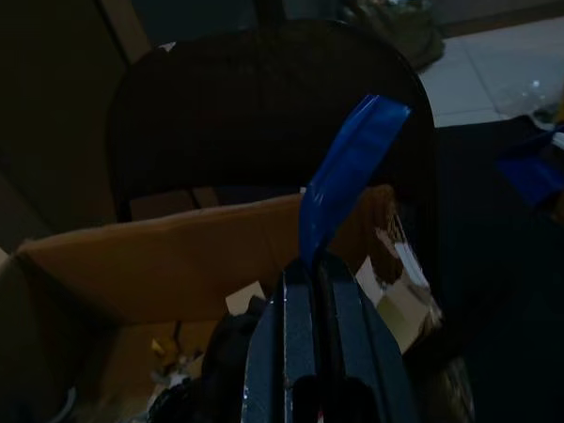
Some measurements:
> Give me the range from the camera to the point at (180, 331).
19.5 inches.
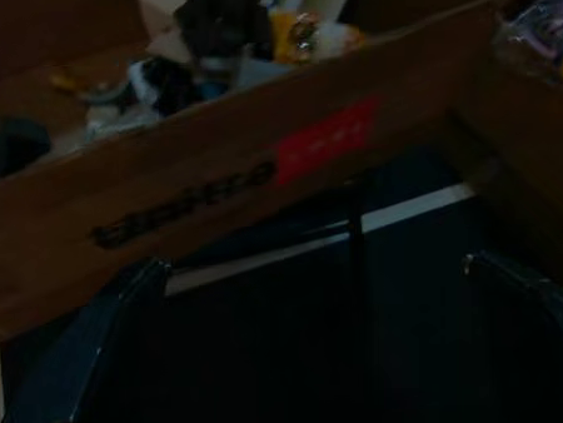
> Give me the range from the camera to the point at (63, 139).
19.2 inches.
